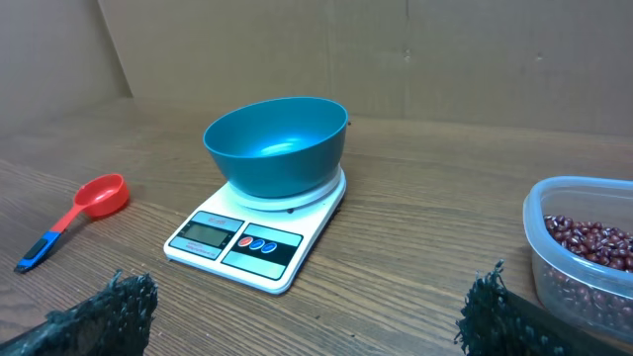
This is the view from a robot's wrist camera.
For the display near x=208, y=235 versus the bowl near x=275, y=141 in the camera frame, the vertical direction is down.
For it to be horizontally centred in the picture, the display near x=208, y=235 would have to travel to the right.
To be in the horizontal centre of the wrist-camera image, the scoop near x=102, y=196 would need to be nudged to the right.
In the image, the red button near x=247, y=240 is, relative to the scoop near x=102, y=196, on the right.
